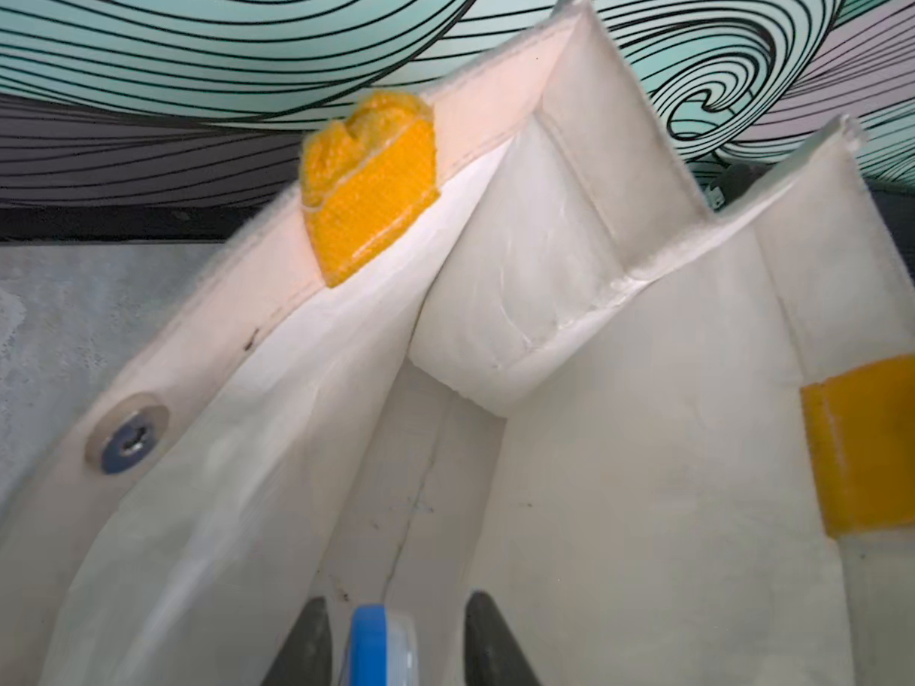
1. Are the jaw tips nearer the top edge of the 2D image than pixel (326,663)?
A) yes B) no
A)
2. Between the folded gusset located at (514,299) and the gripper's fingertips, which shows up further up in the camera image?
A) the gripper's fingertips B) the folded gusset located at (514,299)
B)
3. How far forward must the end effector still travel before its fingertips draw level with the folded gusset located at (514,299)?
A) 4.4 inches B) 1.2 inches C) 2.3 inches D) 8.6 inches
A)
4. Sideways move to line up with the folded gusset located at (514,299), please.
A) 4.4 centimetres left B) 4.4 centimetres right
B)
